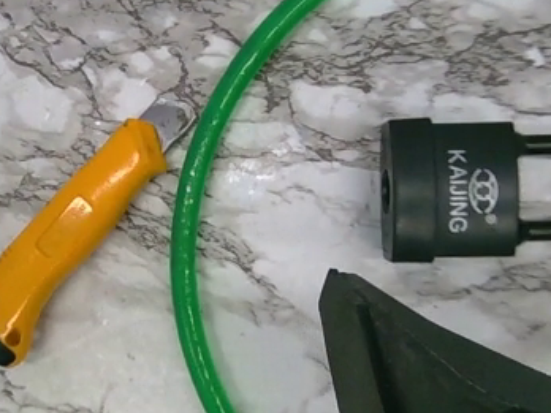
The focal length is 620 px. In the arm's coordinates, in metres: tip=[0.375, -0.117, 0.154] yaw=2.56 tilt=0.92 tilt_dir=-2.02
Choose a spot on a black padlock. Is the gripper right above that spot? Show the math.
Black padlock: at (448, 176)
Going straight down, the gripper lands at: (219, 260)
Offset right in the image ~ 0.091 m
Offset up in the image ~ 0.034 m
Image right, in the arm's axes = (cos(yaw), sin(yaw)) = (cos(2.56), sin(2.56)) = (-0.836, 0.549)
Image up, in the arm's axes = (-sin(yaw), cos(yaw)) = (-0.549, -0.836)
Move = offset right * image right + offset up * image up = 0.091 * (-0.836, 0.549) + 0.034 * (-0.549, -0.836) = (-0.095, 0.022) m
Target = tip + move = (0.375, -0.117) + (-0.095, 0.022) = (0.280, -0.095) m
Length of the move = sqrt((-0.095)**2 + 0.022**2) = 0.098 m
Lined up (within 0.02 m)? 0.098 >= 0.02, so no
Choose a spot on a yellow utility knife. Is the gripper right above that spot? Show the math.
Yellow utility knife: at (89, 204)
Going straight down, the gripper lands at: (219, 260)
Offset right in the image ~ -0.056 m
Offset up in the image ~ 0.024 m
Image right, in the arm's axes = (cos(yaw), sin(yaw)) = (cos(2.56), sin(2.56)) = (-0.836, 0.549)
Image up, in the arm's axes = (-sin(yaw), cos(yaw)) = (-0.549, -0.836)
Move = offset right * image right + offset up * image up = -0.056 * (-0.836, 0.549) + 0.024 * (-0.549, -0.836) = (0.034, -0.051) m
Target = tip + move = (0.375, -0.117) + (0.034, -0.051) = (0.409, -0.168) m
Length of the move = sqrt(0.034**2 + (-0.051)**2) = 0.061 m
Lined up (within 0.02 m)? 0.061 >= 0.02, so no
